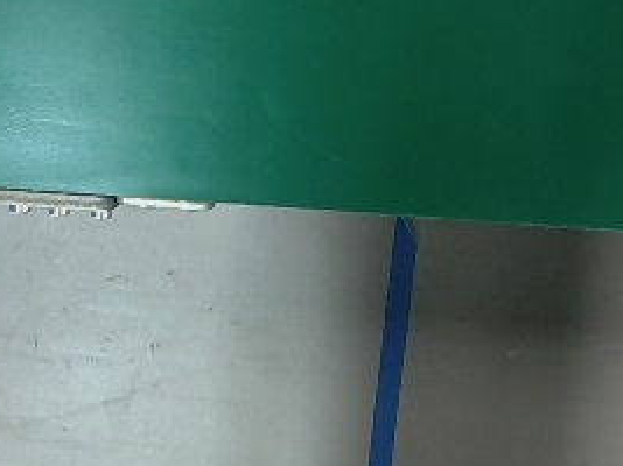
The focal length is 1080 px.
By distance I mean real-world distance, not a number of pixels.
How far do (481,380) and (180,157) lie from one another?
0.563 ft

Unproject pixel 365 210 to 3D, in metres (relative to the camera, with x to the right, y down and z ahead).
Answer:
(0.018, -0.008, 0.372)

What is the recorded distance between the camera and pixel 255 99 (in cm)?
36.7

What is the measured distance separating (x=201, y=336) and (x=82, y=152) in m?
0.116

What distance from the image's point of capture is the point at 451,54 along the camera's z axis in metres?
0.365

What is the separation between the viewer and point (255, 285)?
451 mm

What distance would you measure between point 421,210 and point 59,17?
0.139 m

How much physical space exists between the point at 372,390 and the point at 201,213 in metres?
0.104

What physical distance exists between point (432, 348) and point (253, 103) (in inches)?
5.78

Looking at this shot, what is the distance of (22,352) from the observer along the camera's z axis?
45.8 cm

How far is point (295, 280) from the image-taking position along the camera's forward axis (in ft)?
1.480

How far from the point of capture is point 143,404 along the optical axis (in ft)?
1.517

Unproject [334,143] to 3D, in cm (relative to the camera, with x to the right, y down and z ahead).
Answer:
(0.8, -3.1, 36.9)

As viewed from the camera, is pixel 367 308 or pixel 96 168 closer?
pixel 96 168

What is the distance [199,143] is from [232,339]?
115 millimetres

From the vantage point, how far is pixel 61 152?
370 millimetres

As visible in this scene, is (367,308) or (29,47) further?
(367,308)

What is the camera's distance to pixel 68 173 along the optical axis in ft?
1.217

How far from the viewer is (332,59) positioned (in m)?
0.365

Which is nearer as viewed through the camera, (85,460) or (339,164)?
(339,164)

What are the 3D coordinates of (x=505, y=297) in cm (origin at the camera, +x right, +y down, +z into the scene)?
(8.1, 2.7, 45.2)
